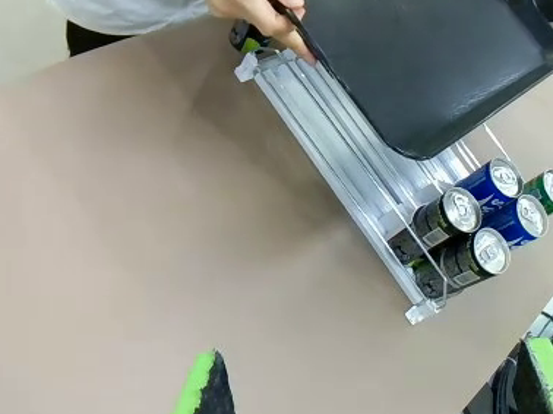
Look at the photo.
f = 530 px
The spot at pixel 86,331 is 0.0 cm above the work surface.
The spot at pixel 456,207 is 12.7 cm above the work surface.
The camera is 51.0 cm above the work surface.
